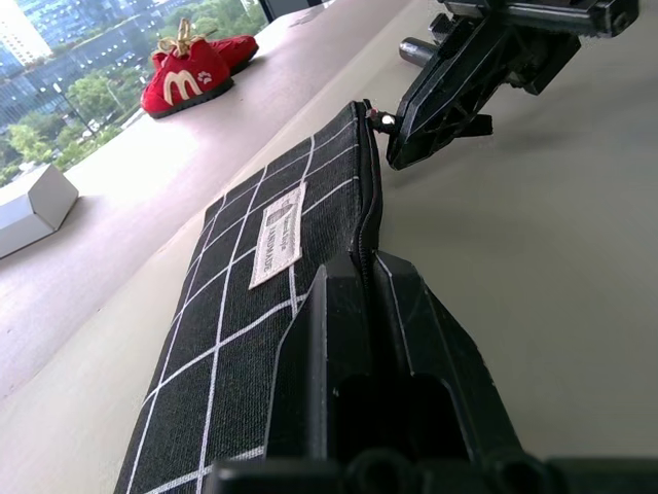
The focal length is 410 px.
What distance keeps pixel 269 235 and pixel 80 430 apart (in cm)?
12.3

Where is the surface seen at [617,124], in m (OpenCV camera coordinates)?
(0.134, -0.058, 0.181)

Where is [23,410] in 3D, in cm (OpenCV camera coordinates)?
(-15.7, 8.3, 20.7)

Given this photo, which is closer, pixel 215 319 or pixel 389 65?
pixel 215 319

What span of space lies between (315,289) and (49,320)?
26.9 centimetres

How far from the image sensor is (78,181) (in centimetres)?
51.4

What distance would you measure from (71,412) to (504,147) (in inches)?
9.72

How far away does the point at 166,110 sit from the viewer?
22.20 inches

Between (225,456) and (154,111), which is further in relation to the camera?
(154,111)

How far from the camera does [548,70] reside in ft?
0.566

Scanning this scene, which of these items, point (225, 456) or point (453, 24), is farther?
point (453, 24)

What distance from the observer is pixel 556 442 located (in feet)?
0.338

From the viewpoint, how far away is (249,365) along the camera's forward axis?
0.119 m

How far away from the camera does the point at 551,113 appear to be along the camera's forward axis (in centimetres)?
20.5

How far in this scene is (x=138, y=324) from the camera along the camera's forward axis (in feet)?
0.729

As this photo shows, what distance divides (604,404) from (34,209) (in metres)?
0.460

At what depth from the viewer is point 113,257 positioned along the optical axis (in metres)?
0.302
